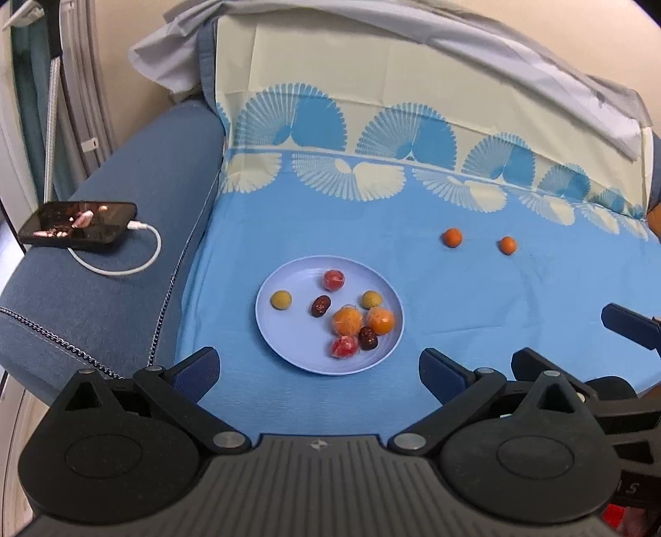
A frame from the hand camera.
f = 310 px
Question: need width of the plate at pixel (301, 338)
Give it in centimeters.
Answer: Just about 19.7cm.

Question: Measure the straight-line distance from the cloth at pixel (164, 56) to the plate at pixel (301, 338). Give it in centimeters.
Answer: Around 70.5cm.

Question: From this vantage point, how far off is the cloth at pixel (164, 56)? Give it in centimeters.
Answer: Close to 51.8cm.

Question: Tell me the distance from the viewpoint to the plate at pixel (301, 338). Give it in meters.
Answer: 0.390m, roughly.

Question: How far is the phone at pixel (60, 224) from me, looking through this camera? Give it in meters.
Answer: Its depth is about 0.255m.

